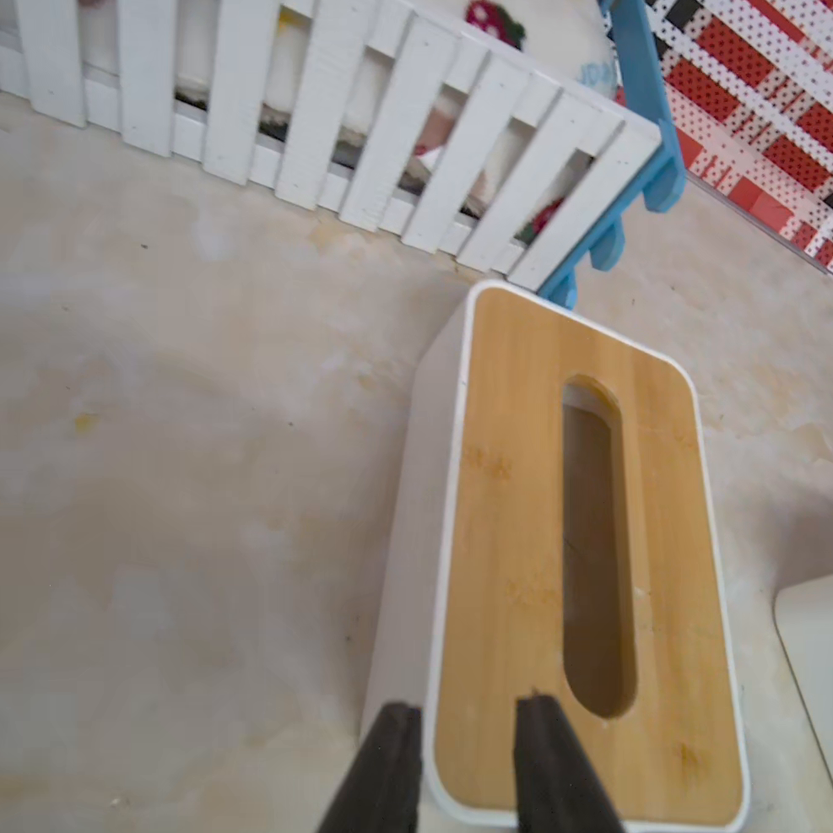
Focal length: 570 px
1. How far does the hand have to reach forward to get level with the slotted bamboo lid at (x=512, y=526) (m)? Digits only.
0.091
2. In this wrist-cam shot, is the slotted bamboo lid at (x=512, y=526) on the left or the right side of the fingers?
right
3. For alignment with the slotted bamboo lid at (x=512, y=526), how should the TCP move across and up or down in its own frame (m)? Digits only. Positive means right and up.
(0.017, -0.030)
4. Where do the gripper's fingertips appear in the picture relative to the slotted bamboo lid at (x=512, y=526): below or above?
below
